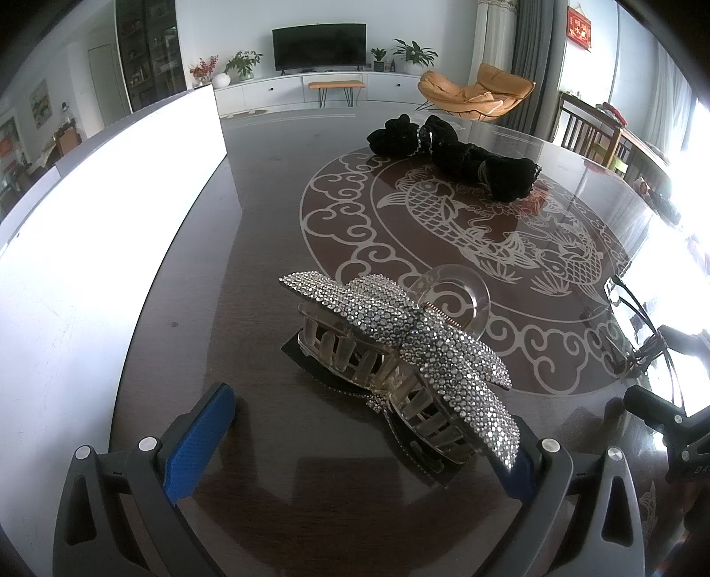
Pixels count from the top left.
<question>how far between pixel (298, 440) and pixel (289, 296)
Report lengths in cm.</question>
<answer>About 7.5 centimetres.</answer>
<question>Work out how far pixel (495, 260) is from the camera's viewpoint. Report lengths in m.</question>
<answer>Roughly 0.163 metres.</answer>
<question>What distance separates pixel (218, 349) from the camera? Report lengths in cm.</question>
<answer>Looks like 12.5 centimetres.</answer>
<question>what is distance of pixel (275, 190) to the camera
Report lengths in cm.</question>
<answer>Around 21.2 centimetres.</answer>
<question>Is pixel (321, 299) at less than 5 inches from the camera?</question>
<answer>yep</answer>
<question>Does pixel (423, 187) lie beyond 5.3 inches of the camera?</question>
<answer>yep</answer>
